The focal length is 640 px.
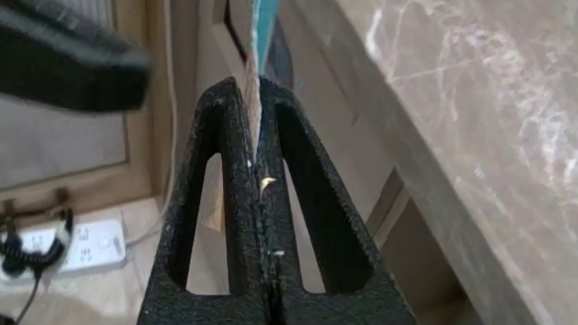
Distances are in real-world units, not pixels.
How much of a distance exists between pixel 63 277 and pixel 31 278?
0.193 ft

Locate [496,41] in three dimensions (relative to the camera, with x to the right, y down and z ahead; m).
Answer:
(0.110, -0.066, 0.364)

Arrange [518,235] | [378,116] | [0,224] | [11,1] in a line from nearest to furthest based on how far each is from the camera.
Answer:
[11,1] → [518,235] → [378,116] → [0,224]

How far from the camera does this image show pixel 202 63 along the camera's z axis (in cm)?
86.5

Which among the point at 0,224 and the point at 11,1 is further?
the point at 0,224

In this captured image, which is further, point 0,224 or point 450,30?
point 0,224

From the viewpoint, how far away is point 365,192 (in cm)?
47.9

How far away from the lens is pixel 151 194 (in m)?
1.281

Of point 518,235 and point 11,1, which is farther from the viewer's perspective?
point 518,235

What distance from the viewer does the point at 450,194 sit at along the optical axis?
1.010 feet

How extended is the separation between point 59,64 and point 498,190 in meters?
0.248

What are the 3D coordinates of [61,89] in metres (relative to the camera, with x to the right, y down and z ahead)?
(-0.037, -0.012, 0.100)

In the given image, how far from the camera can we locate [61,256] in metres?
1.144

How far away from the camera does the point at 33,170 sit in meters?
1.106

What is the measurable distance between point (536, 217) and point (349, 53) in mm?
130

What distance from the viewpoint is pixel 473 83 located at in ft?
1.125

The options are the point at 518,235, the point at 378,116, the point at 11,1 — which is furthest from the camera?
the point at 378,116

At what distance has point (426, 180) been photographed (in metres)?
0.324

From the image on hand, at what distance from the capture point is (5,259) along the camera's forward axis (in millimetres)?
1118

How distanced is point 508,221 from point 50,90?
0.791 ft

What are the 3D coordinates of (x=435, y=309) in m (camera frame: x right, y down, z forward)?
(0.148, 0.152, 0.708)

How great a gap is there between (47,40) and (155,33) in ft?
2.682
